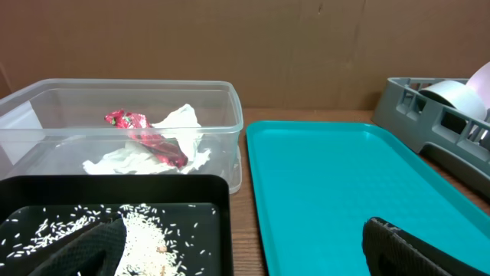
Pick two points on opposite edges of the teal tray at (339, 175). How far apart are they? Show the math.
Actual size ≈ 30.2 cm
Opposite edges: (256, 198), (464, 196)
Apparent size = √((464 − 256)² + (198 − 196)²) = 208 px
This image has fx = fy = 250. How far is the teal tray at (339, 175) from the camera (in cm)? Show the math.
Distance from the camera = focal length × actual size / apparent size = 250 × 30.2 / 208 = 36.3 cm
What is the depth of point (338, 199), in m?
0.353
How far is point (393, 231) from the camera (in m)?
0.079
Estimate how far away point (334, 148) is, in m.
0.475
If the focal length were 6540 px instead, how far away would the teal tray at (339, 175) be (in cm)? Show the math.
Distance from the camera = focal length × actual size / apparent size = 6540 × 30.2 / 208 = 949.6 cm
